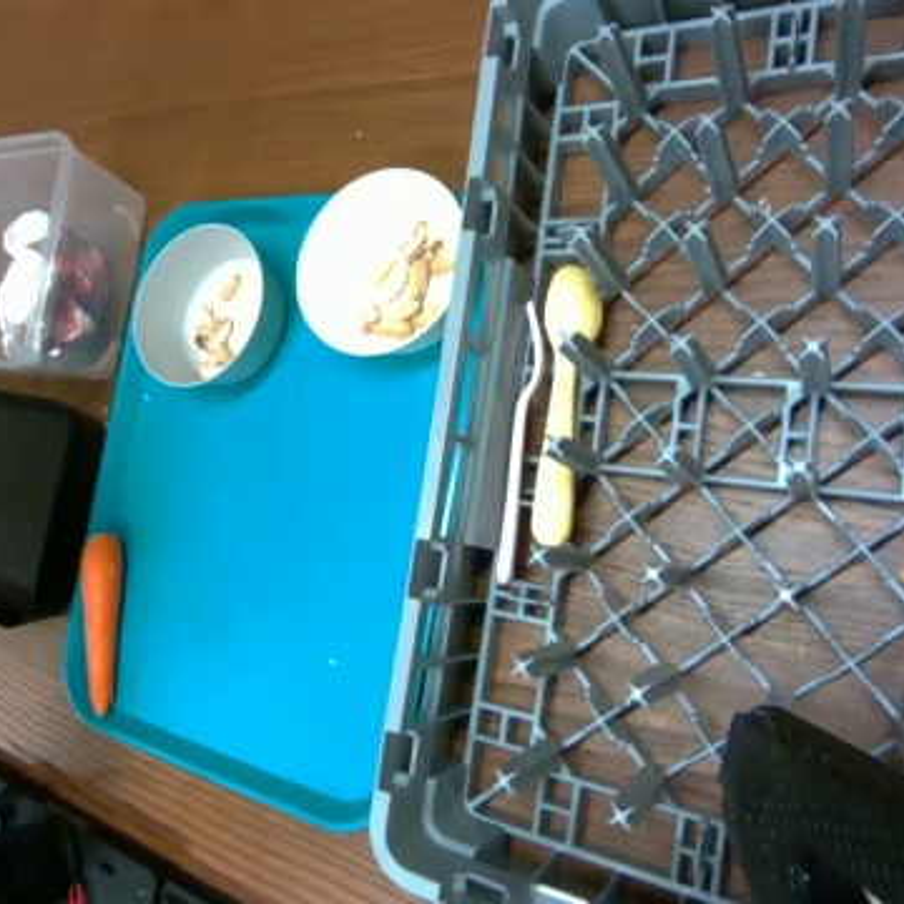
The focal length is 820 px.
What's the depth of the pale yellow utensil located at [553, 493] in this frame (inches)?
About 17.0 inches from the camera.

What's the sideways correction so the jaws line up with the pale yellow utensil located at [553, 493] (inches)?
It comes to 4.3 inches right.

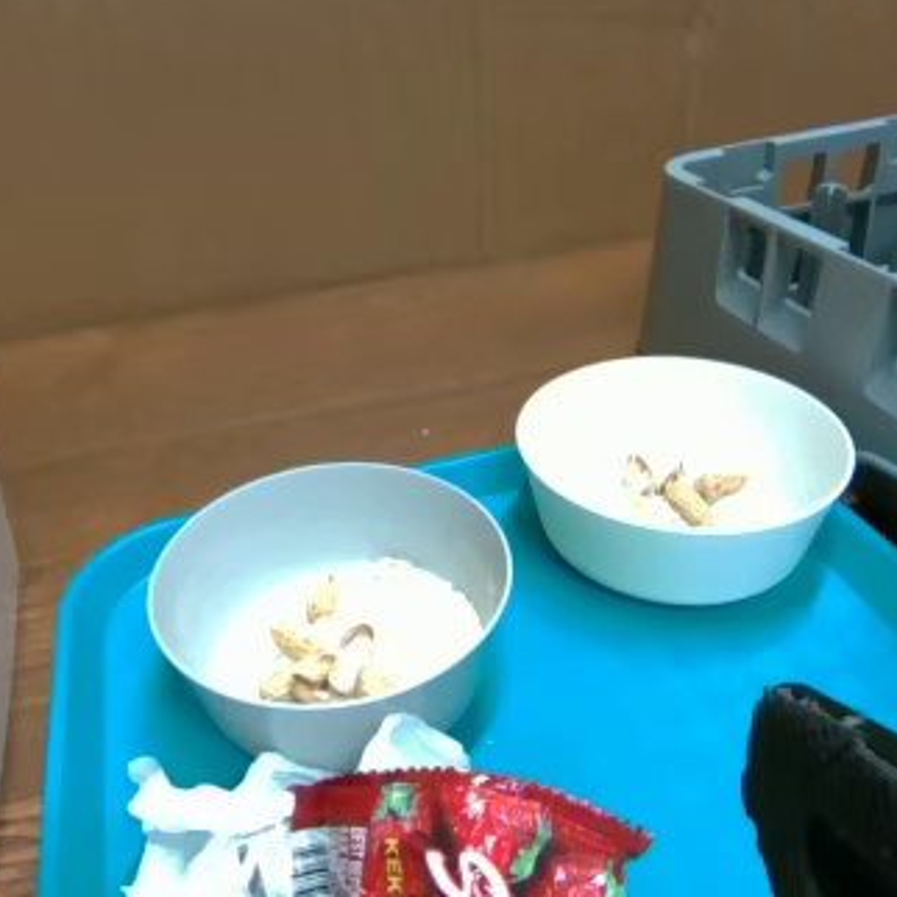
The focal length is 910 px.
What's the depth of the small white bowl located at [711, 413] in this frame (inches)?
About 15.3 inches from the camera.

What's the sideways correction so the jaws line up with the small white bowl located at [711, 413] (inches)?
It comes to 6.6 inches right.

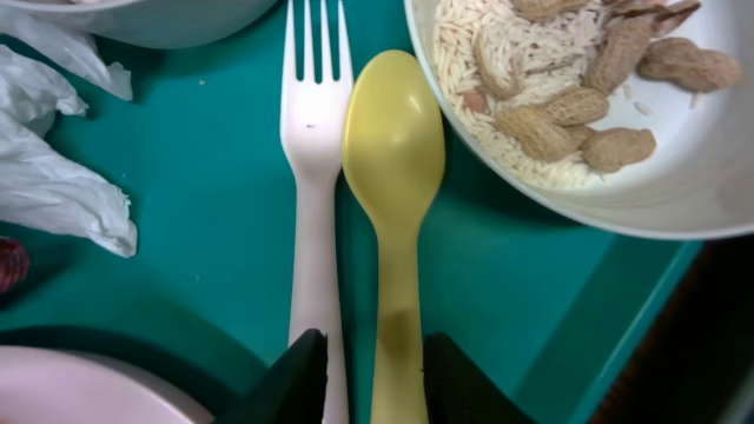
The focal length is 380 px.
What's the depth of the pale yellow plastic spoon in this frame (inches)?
About 4.8 inches from the camera.

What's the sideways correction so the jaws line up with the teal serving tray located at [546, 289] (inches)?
It comes to 2.3 inches right.

